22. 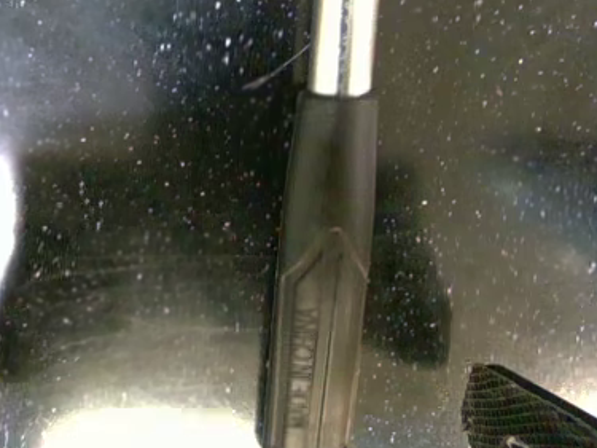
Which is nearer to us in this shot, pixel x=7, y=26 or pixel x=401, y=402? Pixel x=7, y=26 is the nearer one.
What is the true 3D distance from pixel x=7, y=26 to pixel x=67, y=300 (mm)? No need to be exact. Around 48 mm.
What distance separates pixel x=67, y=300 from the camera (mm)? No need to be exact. 92 mm, roughly.
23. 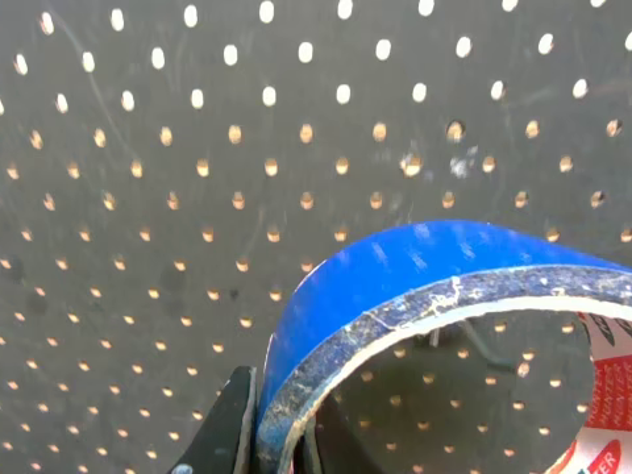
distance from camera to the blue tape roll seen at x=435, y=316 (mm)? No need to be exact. I'd estimate 68 mm.
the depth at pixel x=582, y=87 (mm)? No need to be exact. That's 148 mm.
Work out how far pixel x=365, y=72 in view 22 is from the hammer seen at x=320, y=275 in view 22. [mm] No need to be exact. Around 34 mm, point to point.
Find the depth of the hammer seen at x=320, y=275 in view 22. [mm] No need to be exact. The camera is 91 mm from the hammer seen at x=320, y=275 in view 22.
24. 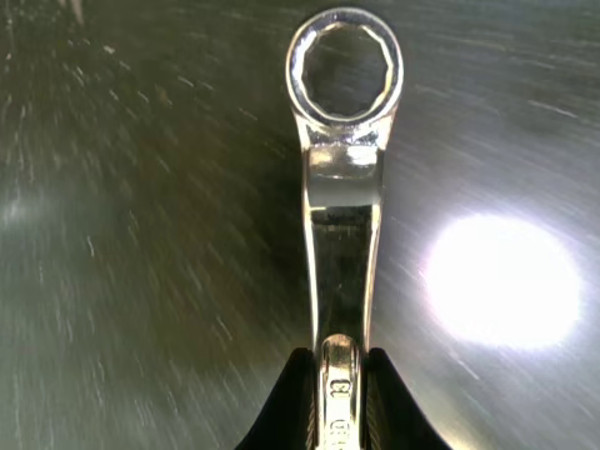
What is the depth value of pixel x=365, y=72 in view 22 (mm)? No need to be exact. Depth: 85 mm.
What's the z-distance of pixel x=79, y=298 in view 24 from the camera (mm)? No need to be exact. 124 mm.
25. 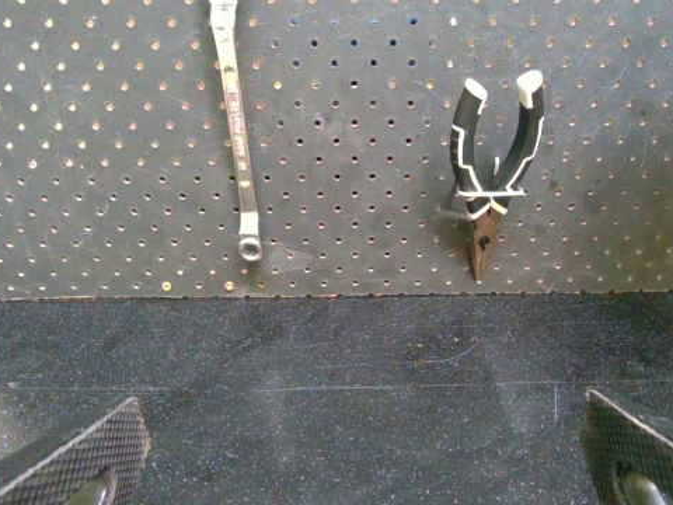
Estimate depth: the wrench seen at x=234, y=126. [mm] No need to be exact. 313 mm, roughly.
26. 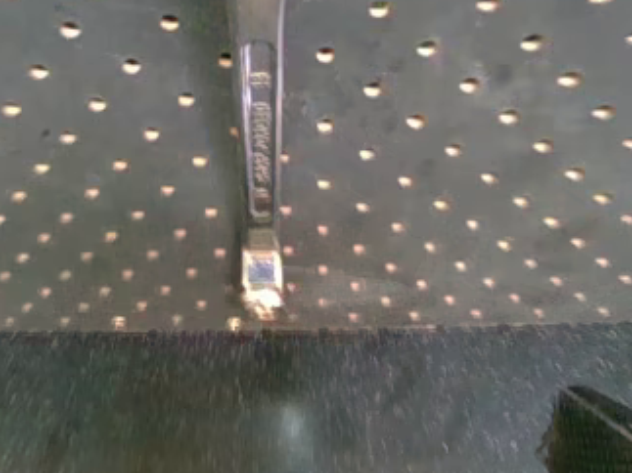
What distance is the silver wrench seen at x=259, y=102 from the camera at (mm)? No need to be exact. The silver wrench seen at x=259, y=102 sits about 165 mm away.
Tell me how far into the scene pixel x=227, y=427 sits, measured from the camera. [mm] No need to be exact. Looks like 269 mm.
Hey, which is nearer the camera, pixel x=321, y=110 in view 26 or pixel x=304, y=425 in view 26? Pixel x=321, y=110 in view 26 is in front.
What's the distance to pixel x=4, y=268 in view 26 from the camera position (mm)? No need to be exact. Somewhere near 243 mm.
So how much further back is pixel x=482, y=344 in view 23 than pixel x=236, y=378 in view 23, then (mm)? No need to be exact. About 92 mm.
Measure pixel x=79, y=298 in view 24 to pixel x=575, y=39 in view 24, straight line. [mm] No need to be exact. Close to 153 mm.
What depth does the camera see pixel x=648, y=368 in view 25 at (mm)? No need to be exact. I'd estimate 304 mm.
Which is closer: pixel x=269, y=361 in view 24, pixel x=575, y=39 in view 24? The closer one is pixel x=575, y=39 in view 24.
